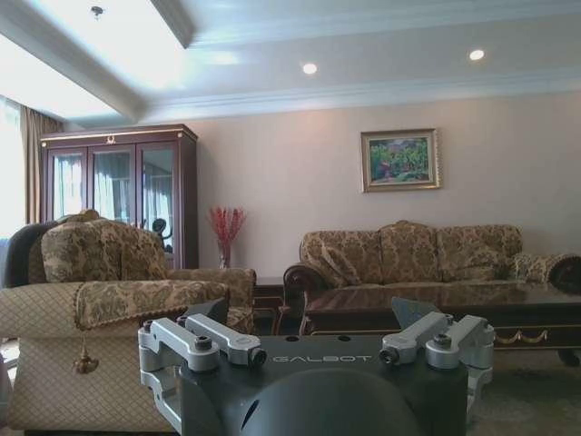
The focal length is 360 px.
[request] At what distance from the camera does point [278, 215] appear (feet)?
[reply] Approx. 12.6 ft
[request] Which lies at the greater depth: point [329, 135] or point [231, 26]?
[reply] Point [329, 135]
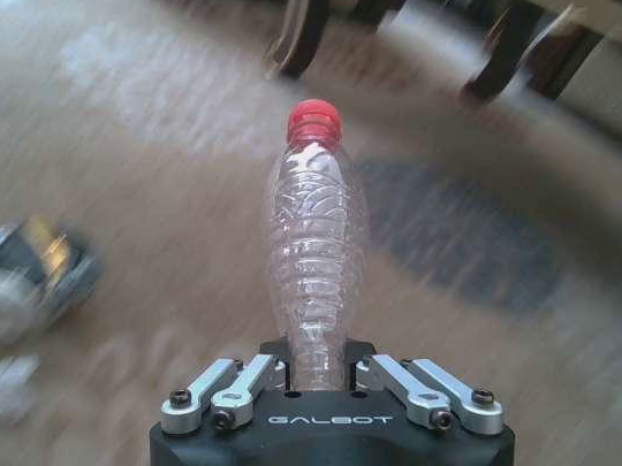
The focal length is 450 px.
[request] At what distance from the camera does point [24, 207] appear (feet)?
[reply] Approx. 1.5 ft
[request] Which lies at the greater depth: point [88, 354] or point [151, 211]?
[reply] Point [151, 211]
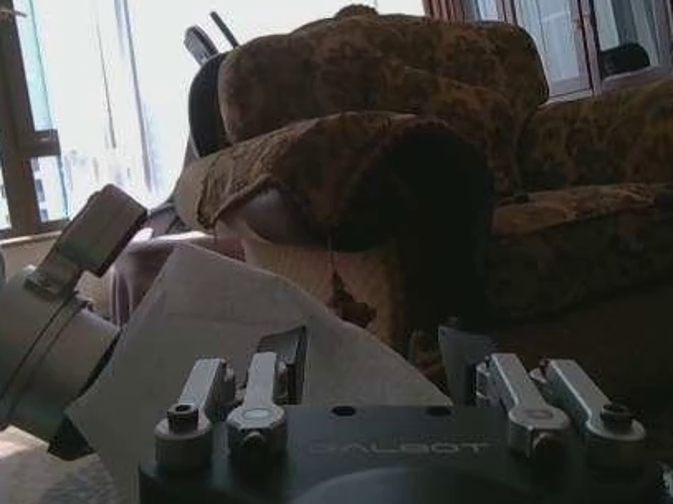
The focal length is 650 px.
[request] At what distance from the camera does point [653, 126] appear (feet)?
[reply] Approx. 4.7 ft
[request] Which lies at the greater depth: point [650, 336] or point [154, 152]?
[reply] Point [154, 152]
